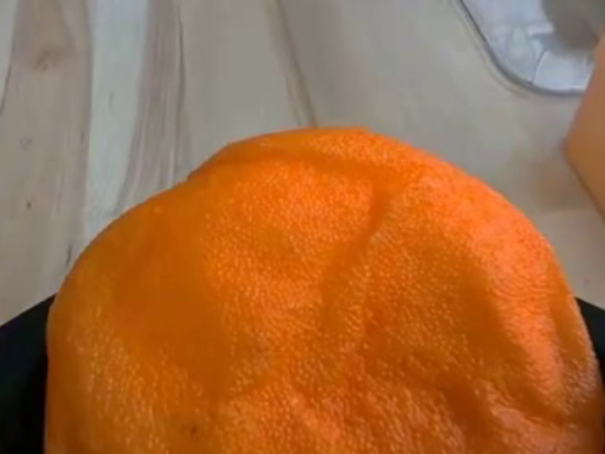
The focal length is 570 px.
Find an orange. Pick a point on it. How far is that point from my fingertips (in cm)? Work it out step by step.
Where the fingertips would meet: pixel (309, 289), depth ≈ 10.9 cm
Orange: pixel (321, 353), depth ≈ 6.2 cm
Forward = object depth − fingertip depth = 6.2 − 10.9 = -4.7 cm
Right of the fingertips ≈ -0.3 cm
Down from the fingertips ≈ -0.1 cm
Straight-line distance = √(forward² + right² + down²) = √((-4.7)² + (-0.3)² + (-0.1)²) = 4.7 cm
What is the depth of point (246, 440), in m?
0.058
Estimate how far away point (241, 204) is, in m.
0.070
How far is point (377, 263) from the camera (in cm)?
6.6
